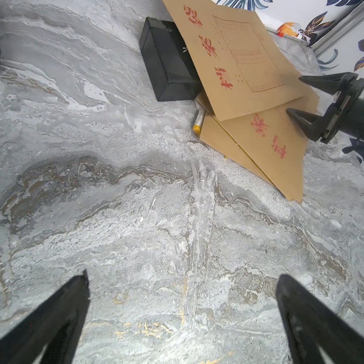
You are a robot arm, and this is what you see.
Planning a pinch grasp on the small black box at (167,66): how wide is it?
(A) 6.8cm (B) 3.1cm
(A)
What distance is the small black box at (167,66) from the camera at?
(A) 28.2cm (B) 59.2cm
(A)
